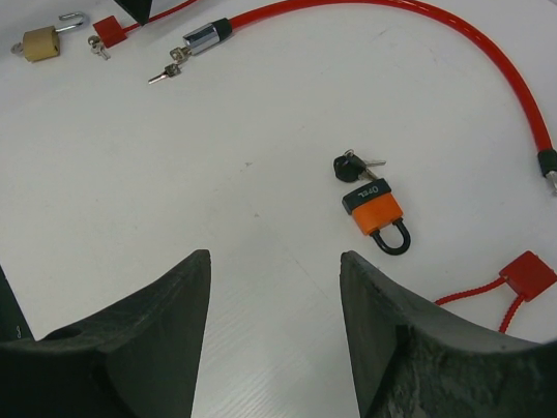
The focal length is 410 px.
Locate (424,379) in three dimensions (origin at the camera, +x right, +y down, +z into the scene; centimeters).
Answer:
(2.4, 2.8, 6.6)

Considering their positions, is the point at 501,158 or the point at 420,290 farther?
the point at 501,158

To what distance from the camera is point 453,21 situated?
19.31 inches

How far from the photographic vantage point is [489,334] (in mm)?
75

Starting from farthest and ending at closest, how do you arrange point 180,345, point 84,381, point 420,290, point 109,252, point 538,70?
1. point 538,70
2. point 109,252
3. point 420,290
4. point 180,345
5. point 84,381

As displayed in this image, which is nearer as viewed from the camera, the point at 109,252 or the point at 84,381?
the point at 84,381

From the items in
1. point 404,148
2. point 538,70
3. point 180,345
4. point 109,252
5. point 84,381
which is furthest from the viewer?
point 538,70

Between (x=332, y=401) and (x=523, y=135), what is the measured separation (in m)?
0.334

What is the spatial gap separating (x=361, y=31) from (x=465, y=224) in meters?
0.274

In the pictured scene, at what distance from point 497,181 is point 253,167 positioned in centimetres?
25.0

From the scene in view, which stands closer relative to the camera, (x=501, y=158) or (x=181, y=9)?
(x=501, y=158)

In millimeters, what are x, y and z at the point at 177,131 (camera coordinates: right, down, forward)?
(-115, -88, 461)

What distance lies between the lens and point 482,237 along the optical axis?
38.3 centimetres

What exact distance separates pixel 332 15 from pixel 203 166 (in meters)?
0.267

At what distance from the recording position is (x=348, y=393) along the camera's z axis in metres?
0.335

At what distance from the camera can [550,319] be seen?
1.141 feet

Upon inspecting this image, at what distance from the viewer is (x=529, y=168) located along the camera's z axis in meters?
0.410

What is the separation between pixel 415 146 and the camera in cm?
43.0

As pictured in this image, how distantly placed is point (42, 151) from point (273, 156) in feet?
0.883

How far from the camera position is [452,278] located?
1.209ft

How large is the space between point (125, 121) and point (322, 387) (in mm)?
358

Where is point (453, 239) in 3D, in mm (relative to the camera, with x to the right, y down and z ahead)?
(166, 29, 384)

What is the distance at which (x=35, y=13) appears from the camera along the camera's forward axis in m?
0.567
